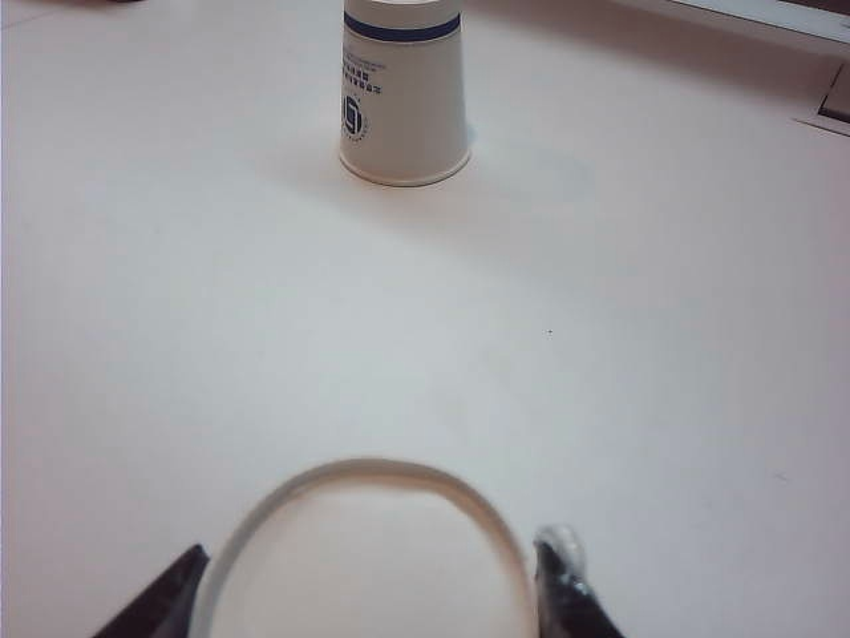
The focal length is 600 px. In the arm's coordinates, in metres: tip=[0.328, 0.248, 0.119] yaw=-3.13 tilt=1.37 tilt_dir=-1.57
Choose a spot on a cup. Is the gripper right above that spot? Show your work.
Cup: at (403, 63)
Where the gripper would land: (376, 553)
Error right in the image ≈ -0.009 m, after correcting for the viewing angle (in raw pixels, the point is right of the landing spot)
Error up in the image ≈ 0.242 m
Image right, in the arm's axes = (cos(yaw), sin(yaw)) = (cos(-3.13), sin(-3.13)) = (-1.000, -0.012)
Image up, in the arm's axes = (-sin(yaw), cos(yaw)) = (0.012, -1.000)
Move = error right * image right + error up * image up = -0.009 * (-1.000, -0.012) + 0.242 * (0.012, -1.000) = (0.012, -0.242) m
New position = tip + move = (0.328, 0.248) + (0.012, -0.242) = (0.340, 0.006) m
Distance to move = sqrt(0.012^2 + (-0.242)^2) = 0.242 m
Lined up (within 0.02 m)? 0.242 >= 0.02, so no
